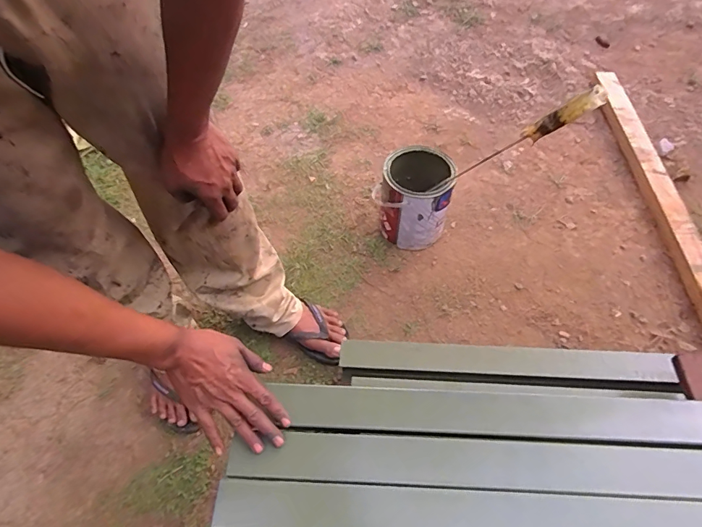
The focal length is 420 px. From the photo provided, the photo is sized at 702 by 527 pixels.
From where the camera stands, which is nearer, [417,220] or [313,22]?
[417,220]

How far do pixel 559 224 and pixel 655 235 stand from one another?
8.78 inches

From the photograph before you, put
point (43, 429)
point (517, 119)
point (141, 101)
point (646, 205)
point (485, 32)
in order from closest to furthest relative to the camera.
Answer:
point (141, 101) → point (43, 429) → point (646, 205) → point (517, 119) → point (485, 32)

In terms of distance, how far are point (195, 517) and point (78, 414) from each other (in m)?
0.353

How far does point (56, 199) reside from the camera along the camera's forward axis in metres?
0.546

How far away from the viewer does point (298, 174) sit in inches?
47.75

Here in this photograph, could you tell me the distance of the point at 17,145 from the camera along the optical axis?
1.591 ft

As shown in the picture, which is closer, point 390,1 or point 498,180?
point 498,180

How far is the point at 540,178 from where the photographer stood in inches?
45.53

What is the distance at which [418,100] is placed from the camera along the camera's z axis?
1.373m

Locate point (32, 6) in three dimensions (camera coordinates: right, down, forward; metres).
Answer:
(-0.315, -0.254, 0.412)

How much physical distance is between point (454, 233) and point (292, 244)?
42.2 centimetres

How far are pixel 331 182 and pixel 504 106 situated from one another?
24.78 inches

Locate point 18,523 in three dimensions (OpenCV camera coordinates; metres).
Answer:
(-0.623, 0.488, 0.782)

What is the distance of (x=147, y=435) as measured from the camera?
84.5cm

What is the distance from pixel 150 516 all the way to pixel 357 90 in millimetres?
1303

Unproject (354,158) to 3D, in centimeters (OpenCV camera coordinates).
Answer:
(1.0, -31.1, 123.4)

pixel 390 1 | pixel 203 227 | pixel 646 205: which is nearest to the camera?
pixel 203 227

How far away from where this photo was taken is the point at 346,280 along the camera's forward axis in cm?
101.5

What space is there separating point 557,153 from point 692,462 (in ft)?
2.900

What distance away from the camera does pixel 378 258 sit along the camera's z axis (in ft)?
3.406

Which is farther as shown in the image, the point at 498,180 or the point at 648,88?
the point at 648,88

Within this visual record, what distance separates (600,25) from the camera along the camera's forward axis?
1.555 m
